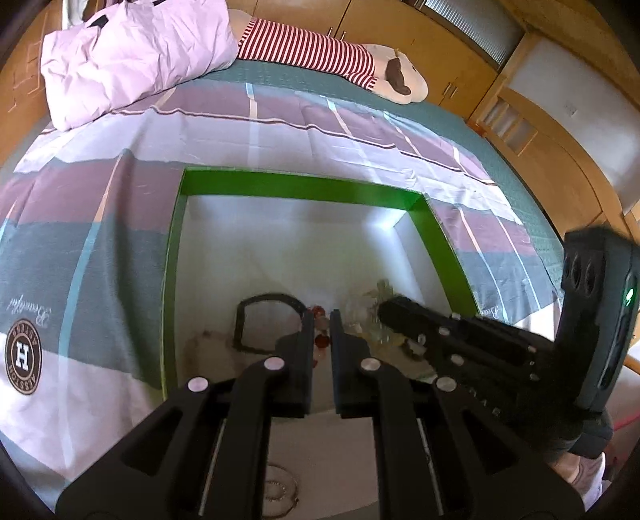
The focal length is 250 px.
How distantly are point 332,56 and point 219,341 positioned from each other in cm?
94.1

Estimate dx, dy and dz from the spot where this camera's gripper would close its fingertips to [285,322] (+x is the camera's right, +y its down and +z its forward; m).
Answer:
(-0.031, 0.027, 0.086)

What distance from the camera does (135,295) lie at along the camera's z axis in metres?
0.18

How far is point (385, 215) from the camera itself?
1.010ft

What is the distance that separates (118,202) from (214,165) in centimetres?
13.9

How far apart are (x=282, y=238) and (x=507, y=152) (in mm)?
1540

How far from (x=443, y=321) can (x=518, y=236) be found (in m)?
0.63

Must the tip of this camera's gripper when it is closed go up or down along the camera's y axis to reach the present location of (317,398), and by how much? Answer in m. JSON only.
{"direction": "down", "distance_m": 0.086}

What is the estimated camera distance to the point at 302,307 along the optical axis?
0.23 meters

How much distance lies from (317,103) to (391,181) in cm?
28.9

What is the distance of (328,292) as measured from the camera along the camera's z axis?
0.813 ft

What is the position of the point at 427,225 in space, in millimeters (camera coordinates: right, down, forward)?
(130, -35, 278)

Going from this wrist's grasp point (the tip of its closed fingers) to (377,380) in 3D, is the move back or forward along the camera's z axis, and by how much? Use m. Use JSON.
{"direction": "back", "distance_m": 0.062}

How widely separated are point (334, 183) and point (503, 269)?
0.40 metres

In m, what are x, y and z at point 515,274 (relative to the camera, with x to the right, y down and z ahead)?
(0.421, 0.043, 0.408)

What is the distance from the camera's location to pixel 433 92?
1.07 m

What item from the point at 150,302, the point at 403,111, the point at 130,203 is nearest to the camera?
the point at 150,302

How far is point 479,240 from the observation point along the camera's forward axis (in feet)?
1.37

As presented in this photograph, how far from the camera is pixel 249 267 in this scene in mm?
233

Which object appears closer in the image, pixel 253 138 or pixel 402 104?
pixel 253 138

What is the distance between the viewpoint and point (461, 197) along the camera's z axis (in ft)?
1.59

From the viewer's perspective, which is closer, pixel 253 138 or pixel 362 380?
pixel 362 380

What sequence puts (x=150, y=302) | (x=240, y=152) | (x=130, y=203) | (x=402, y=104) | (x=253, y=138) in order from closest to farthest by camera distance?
1. (x=150, y=302)
2. (x=130, y=203)
3. (x=240, y=152)
4. (x=253, y=138)
5. (x=402, y=104)

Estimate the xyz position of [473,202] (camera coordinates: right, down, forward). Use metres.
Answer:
(0.373, -0.127, 0.504)

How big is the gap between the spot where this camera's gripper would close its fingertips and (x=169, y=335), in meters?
0.10

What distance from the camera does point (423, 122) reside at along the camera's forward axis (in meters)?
0.75

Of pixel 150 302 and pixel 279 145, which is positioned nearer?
pixel 150 302
